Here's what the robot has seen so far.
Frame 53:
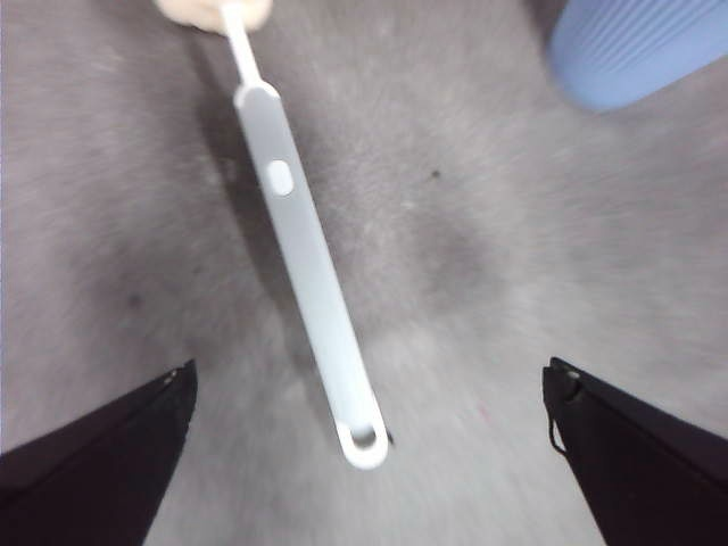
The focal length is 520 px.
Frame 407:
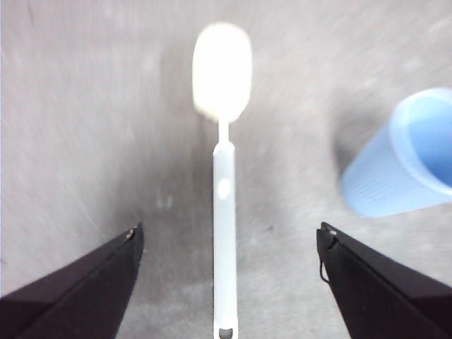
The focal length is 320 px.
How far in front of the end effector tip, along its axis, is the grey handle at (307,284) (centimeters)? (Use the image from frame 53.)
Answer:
About 8.9 cm.
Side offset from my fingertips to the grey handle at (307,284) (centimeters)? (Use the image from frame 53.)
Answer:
It's 2.8 cm to the left.
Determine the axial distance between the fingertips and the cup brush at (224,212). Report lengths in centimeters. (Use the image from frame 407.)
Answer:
14.4 cm or so.
